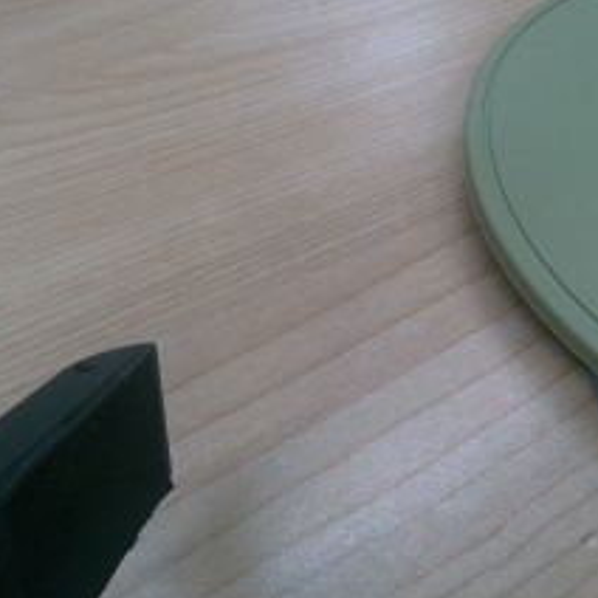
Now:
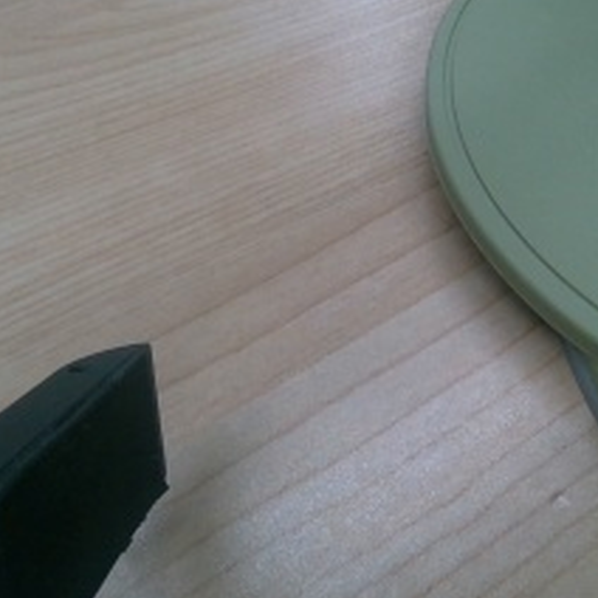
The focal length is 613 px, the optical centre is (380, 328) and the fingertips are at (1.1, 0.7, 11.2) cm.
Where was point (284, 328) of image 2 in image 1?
[328, 365]
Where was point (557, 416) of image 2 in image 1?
[588, 458]
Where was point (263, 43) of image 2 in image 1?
[308, 88]
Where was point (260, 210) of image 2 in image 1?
[305, 249]
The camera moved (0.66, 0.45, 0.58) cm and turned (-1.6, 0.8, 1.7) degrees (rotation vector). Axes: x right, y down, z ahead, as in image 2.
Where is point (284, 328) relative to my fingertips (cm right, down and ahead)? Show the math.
Same point in image 1: (328, 365)
Lens distortion: small
Without the rotation = (328, 365) rotated by (1.6, -0.8, -1.7) degrees = (320, 350)
Disparity in x = 320 - 284 = 36 px
Pixels from centre = 320 - 380 = -60 px
Depth = (focal length * move right - pixels from centre * move ahead) / disparity = (613 * 0.66 - (-60) * 0.58) / 36 = (404.58 - (-34.8)) / 36 = 439.38 / 36 = 12.2 cm
Right of the camera = (x - centre x) * depth / focal length = (284 - 380) * 12.2 / 613 = -1.9 cm
Down from the camera = (y - centre y) * depth / focal length = (328 - 328) * 12.2 / 613 = 0.0 cm
Offset = (right, down, depth) - fingertips = (-1.9, 0.0, 12.2) - (1.1, 0.7, 11.2) = (-3.0, -0.7, 1.0) cm
If I closed now, would that point be between the fingertips? maybe
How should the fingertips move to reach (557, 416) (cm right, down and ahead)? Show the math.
Same point in image 1: (588, 458)
Lens distortion: small
Without the rotation = (588, 458) rotated by (1.6, -0.8, -1.7) degrees = (581, 434)
Disparity in x = 581 - 557 = 24 px
Pixels from centre = 581 - 380 = 201 px
Depth = (focal length * move right - pixels from centre * move ahead) / disparity = (613 * 0.66 - 201 * 0.58) / 24 = (404.58 - 116.58) / 24 = 288 / 24 = 12.0 cm
Right of the camera = (x - centre x) * depth / focal length = (557 - 380) * 12.0 / 613 = 3.5 cm
Down from the camera = (y - centre y) * depth / focal length = (416 - 328) * 12.0 / 613 = 1.7 cm
Offset = (right, down, depth) - fingertips = (3.5, 1.7, 12.0) - (1.1, 0.7, 11.2) = (2.4, 1.0, 0.8) cm
If I closed now, would that point be between the fingertips? maybe
